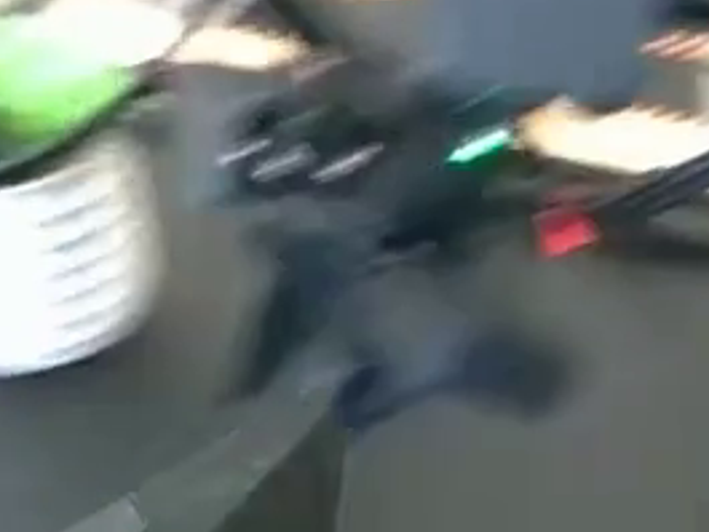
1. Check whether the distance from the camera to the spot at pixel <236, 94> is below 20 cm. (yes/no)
No
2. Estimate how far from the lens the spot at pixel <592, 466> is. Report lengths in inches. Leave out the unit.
18.7
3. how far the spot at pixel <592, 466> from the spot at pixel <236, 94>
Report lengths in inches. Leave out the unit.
12.7
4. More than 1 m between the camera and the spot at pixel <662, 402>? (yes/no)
No
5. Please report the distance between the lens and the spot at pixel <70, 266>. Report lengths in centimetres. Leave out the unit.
48.3
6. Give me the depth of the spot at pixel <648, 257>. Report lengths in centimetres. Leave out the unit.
61.6
